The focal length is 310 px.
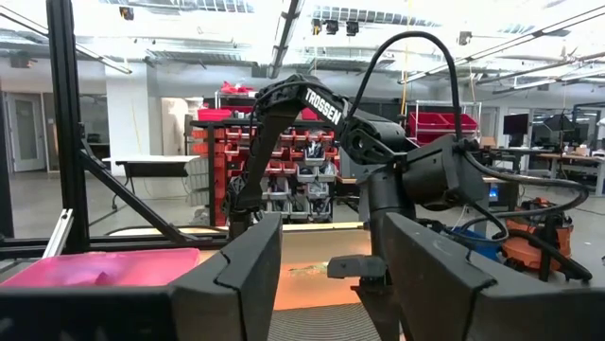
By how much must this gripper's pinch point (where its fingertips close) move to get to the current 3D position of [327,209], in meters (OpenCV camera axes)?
(0.189, 0.295, 2.443)

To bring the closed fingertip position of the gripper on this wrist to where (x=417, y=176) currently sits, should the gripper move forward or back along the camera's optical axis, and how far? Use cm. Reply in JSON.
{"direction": "forward", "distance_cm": 22.3}

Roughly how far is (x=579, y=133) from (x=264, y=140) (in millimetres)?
6302

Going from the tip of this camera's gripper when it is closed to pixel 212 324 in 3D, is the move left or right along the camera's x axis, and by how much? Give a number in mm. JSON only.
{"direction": "left", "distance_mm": 24}

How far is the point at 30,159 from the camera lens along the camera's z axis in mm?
4739

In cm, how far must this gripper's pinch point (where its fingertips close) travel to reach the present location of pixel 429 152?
26.1

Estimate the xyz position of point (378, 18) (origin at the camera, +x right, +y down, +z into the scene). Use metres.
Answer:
(1.020, -2.092, 4.117)

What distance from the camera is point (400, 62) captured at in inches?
201.47

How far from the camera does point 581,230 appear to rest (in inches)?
134.63

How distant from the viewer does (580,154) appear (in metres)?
4.82

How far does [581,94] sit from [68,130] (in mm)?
7307

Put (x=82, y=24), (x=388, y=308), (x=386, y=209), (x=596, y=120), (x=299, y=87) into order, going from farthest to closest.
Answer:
1. (x=596, y=120)
2. (x=82, y=24)
3. (x=299, y=87)
4. (x=386, y=209)
5. (x=388, y=308)

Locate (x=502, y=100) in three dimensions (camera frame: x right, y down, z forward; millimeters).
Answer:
(3398, -1219, 5151)

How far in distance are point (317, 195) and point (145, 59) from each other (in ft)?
13.40

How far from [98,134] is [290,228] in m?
5.22

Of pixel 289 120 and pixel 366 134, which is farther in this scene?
pixel 289 120

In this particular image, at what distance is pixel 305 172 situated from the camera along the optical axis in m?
2.43

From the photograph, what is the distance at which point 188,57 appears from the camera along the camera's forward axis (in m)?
4.91

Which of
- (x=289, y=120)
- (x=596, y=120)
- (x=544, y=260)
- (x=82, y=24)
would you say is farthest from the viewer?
(x=596, y=120)

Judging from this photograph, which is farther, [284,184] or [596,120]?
[596,120]

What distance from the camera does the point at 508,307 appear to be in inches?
1.99

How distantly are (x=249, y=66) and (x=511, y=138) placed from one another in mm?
4258

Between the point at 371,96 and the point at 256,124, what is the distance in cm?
492.9

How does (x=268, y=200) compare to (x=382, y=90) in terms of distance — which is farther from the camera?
(x=382, y=90)

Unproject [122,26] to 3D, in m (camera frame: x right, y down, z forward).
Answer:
(-2.453, -1.962, 4.068)

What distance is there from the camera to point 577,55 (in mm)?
4653

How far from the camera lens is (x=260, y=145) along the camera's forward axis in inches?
24.26
